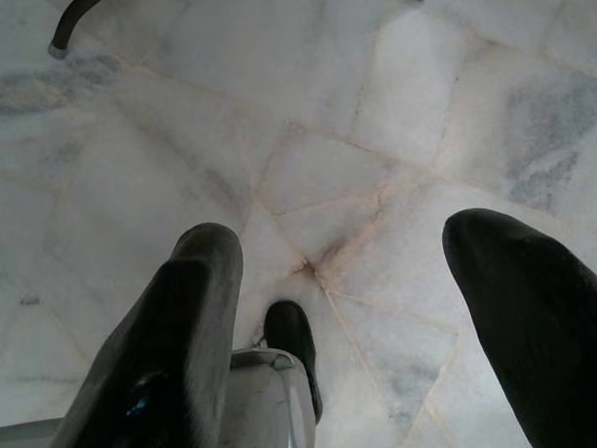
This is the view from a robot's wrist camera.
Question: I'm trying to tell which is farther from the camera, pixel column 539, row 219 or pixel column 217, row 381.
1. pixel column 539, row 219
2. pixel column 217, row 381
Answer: 1. pixel column 539, row 219

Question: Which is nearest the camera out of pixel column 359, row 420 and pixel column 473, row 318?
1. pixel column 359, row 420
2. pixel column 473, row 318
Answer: 2. pixel column 473, row 318

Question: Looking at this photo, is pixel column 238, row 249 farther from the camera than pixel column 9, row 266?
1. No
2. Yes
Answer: 1. No

